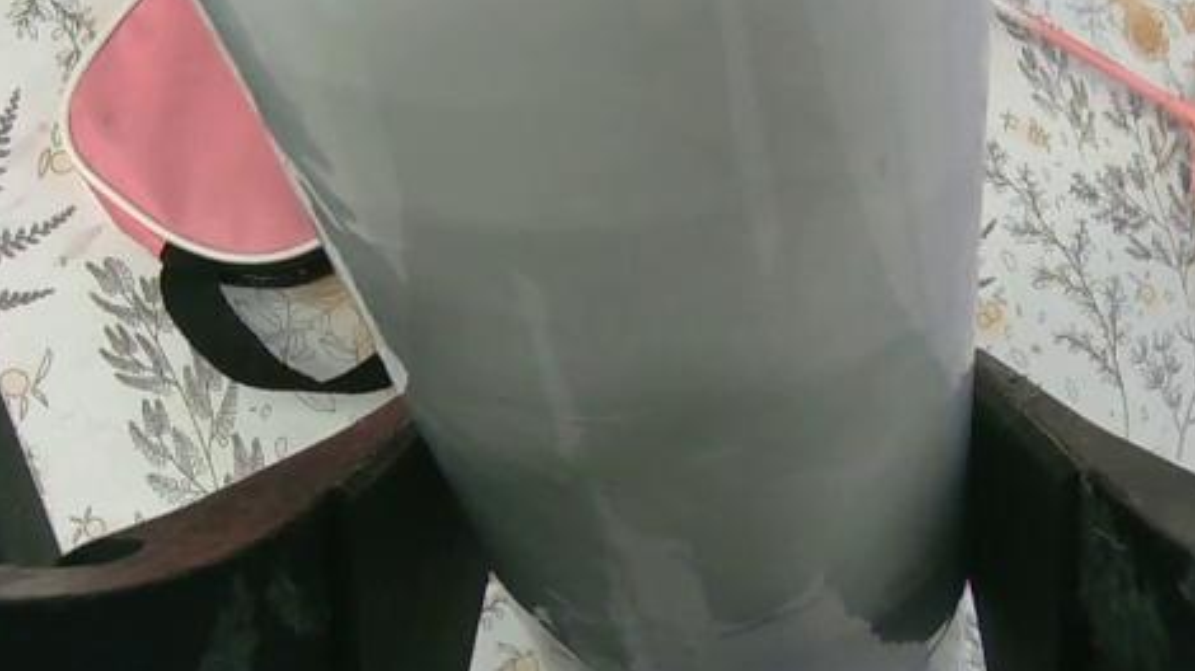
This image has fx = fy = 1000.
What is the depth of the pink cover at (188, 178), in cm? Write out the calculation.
Physical span ≈ 8.5 cm
Endpoints: (109, 33), (234, 261)
Apparent span = √((234 − 109)² + (261 − 33)²) = 260 px
Depth = focal length × physical span ÷ apparent span = 1000 × 8.5 ÷ 260 = 32.7 cm
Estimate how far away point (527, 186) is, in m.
0.068
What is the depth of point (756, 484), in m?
0.088
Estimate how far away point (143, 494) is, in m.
0.317
